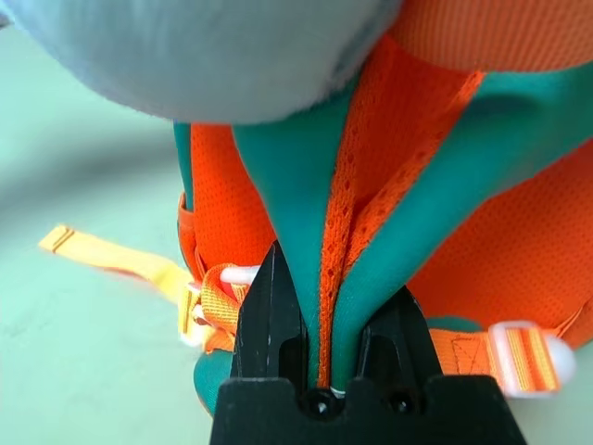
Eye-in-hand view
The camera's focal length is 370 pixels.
[request] What is the distance between the camera and the spot at pixel x=452, y=193?
[reply] 3 inches
[request] Find the depth of the spot at pixel x=419, y=180.
[reply] 3 inches
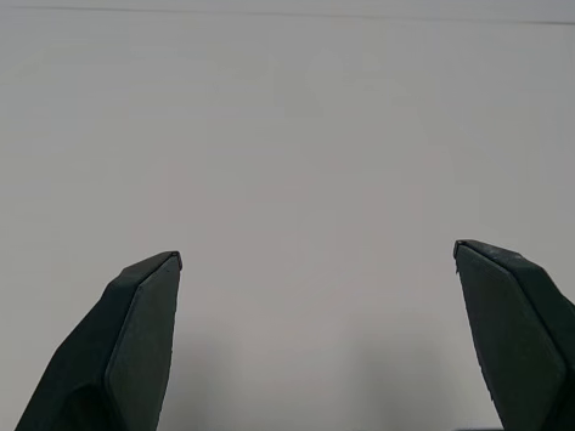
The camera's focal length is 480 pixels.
[request] What is the distance between the camera and the spot at pixel x=158, y=293?
[reply] 4 inches
[request] Find the depth of the spot at pixel x=102, y=385.
[reply] 3 inches
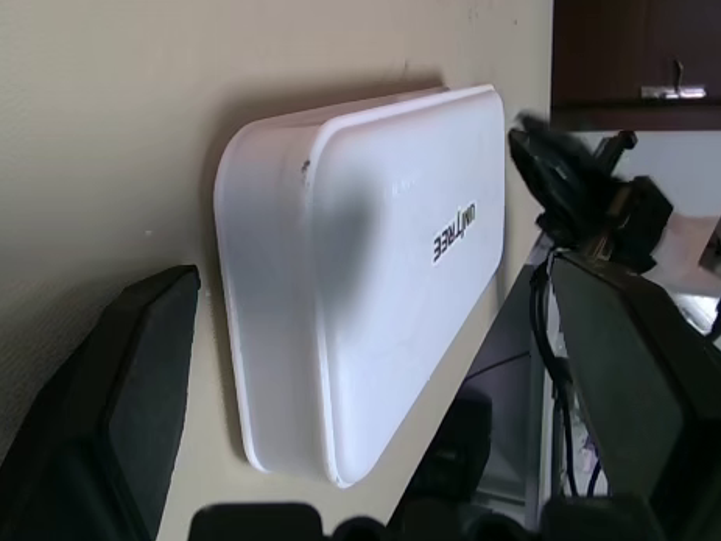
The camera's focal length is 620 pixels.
[request] What is the distance between the camera and the spot at pixel x=340, y=404?
[reply] 5 inches
[request] Find the depth of the spot at pixel x=335, y=318.
[reply] 5 inches
